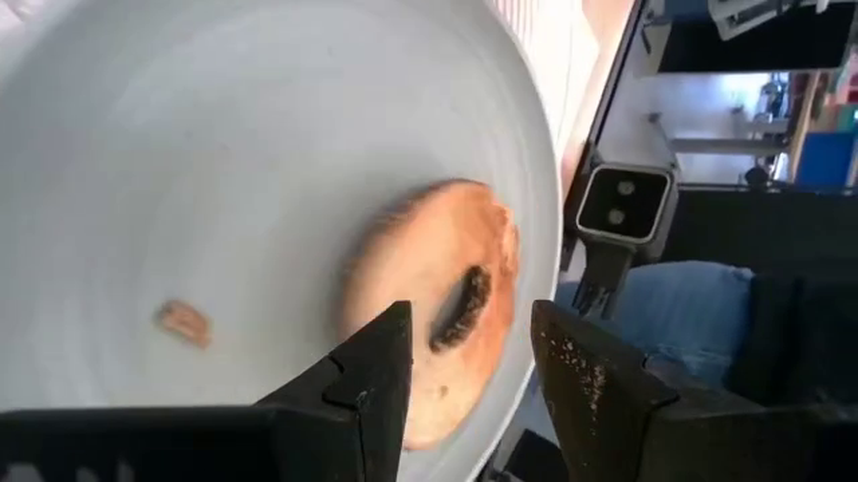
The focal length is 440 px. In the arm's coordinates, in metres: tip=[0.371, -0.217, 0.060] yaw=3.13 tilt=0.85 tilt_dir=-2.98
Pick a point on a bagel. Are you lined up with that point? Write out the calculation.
Bagel: at (429, 308)
Going straight down, the gripper lands at: (367, 287)
Gap right in the picture ~ 0.024 m
Gap up in the picture ~ -0.014 m
Picture right, in the arm's axes = (cos(yaw), sin(yaw)) = (cos(3.13), sin(3.13)) = (-1.000, 0.012)
Picture up, in the arm's axes = (-sin(yaw), cos(yaw)) = (-0.012, -1.000)
Move = gap right * picture right + gap up * picture up = 0.024 * (-1.000, 0.012) + (-0.014) * (-0.012, -1.000) = (-0.024, 0.014) m
Goal = tip + move = (0.371, -0.217) + (-0.024, 0.014) = (0.347, -0.203) m
Distance to move = sqrt((-0.024)**2 + 0.014**2) = 0.028 m
Lined up (within 0.02 m)? 0.028 >= 0.02, so no
